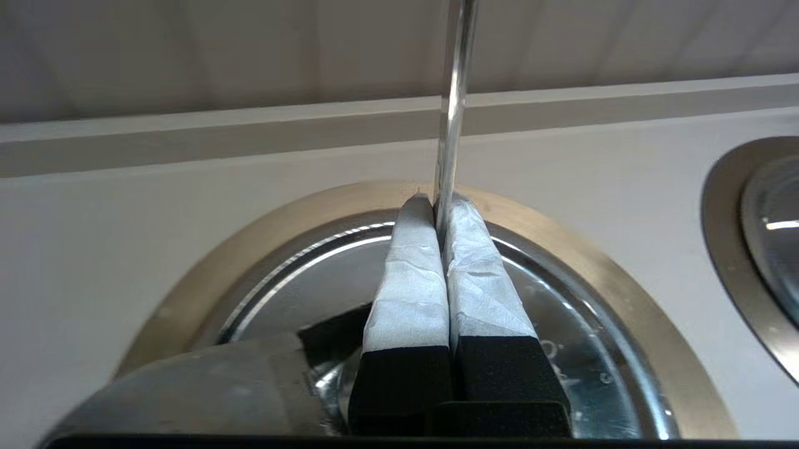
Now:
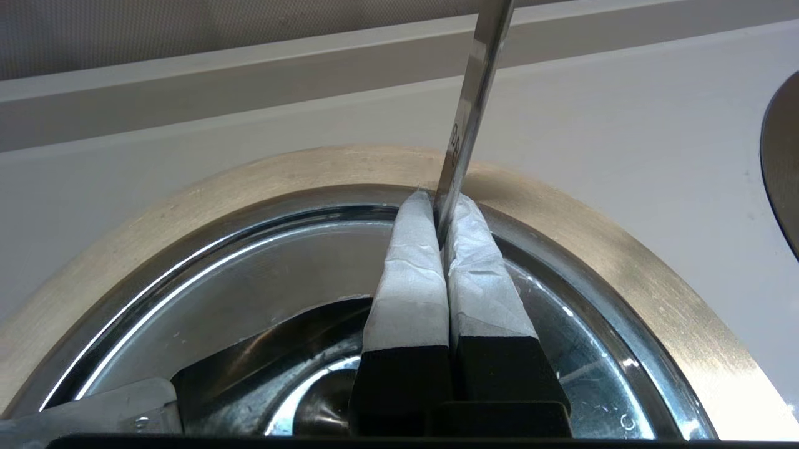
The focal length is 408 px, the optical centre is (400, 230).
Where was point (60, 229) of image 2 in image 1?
[194, 247]
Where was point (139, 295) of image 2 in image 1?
[265, 295]
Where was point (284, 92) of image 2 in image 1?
[348, 160]
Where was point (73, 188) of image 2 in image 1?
[199, 219]
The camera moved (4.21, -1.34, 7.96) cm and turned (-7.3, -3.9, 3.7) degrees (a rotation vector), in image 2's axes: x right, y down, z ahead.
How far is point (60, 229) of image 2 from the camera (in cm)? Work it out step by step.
Match in image 1: (194, 247)
Lens distortion: small
Without the rotation = (194, 247) rotated by (7.3, 3.9, -3.7) degrees = (227, 207)
Shift in x = 227 - 60 = 167 px
Pixels from centre = 227 - 400 = -173 px
Depth = (focal length * move right - pixels from centre * move ahead) / shift = (408 * 4.21 - (-173) * 7.96) / 167 = (1717.68 - (-1377.08)) / 167 = 3094.76 / 167 = 18.5 cm
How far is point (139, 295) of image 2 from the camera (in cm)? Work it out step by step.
Match in image 1: (265, 295)
Lens distortion: small
Without the rotation = (265, 295) rotated by (7.3, 3.9, -3.7) degrees = (299, 249)
Shift in x = 299 - 139 = 160 px
Pixels from centre = 299 - 400 = -101 px
Depth = (focal length * move right - pixels from centre * move ahead) / shift = (408 * 4.21 - (-101) * 7.96) / 160 = (1717.68 - (-803.96)) / 160 = 2521.64 / 160 = 15.8 cm
